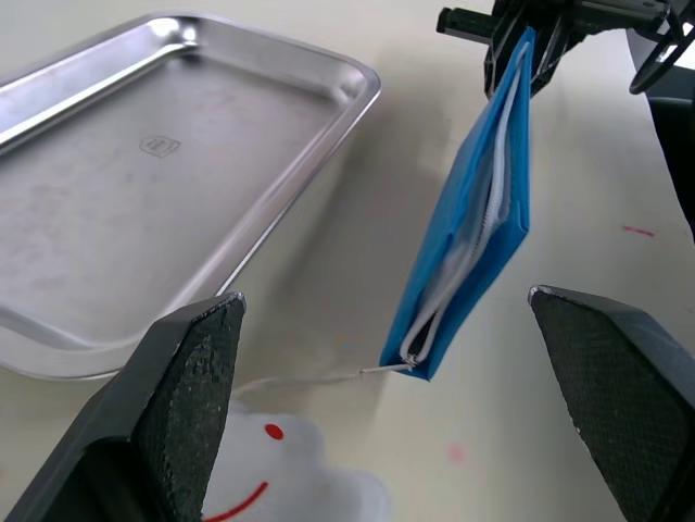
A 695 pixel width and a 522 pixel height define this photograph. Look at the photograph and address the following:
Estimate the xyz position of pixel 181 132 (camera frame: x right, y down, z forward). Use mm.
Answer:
(-116, -90, 292)

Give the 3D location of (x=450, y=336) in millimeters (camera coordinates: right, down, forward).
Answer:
(32, 23, 135)

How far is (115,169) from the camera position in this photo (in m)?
0.260

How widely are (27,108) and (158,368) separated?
289 mm

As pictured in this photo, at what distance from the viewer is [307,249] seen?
0.798 feet

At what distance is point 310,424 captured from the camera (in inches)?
7.22

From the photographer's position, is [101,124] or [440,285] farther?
[101,124]

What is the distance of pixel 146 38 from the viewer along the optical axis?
329 mm

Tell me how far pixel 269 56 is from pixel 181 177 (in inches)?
5.89

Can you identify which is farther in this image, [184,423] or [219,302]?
[219,302]

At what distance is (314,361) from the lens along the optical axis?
202 millimetres

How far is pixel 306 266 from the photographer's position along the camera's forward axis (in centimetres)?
23.5

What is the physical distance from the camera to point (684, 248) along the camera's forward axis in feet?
0.913

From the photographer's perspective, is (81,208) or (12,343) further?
(81,208)

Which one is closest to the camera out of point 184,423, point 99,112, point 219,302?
point 184,423

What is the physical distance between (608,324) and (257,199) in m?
0.217

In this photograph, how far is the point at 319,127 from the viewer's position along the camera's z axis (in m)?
0.314

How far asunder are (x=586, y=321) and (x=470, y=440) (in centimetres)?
12.7

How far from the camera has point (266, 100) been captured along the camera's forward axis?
1.084ft

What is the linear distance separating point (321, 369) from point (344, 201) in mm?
115

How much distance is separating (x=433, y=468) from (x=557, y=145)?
0.924 feet

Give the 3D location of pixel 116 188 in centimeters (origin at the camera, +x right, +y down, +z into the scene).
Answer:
(-13.7, -4.4, 24.9)

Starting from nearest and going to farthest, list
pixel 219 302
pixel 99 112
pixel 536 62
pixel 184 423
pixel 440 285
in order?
pixel 184 423 < pixel 219 302 < pixel 440 285 < pixel 536 62 < pixel 99 112
